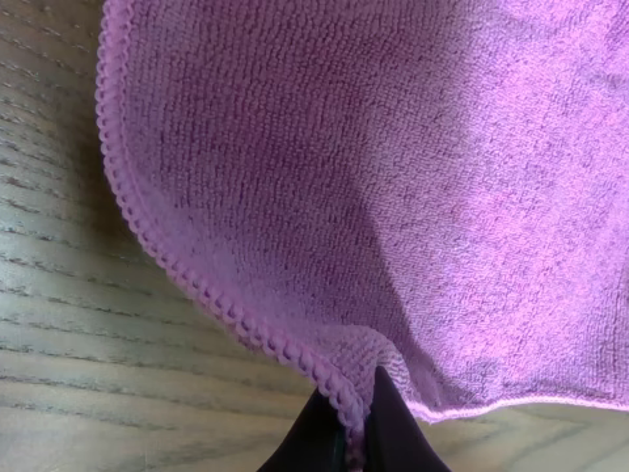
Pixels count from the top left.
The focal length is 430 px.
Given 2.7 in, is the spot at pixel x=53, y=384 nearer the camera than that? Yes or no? No
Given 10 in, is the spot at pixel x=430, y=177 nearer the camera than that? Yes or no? Yes
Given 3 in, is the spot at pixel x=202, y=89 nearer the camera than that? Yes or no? No
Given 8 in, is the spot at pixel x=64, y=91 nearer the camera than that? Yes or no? Yes
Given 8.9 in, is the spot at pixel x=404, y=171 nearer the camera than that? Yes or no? Yes
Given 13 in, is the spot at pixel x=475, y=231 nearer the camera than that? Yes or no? Yes
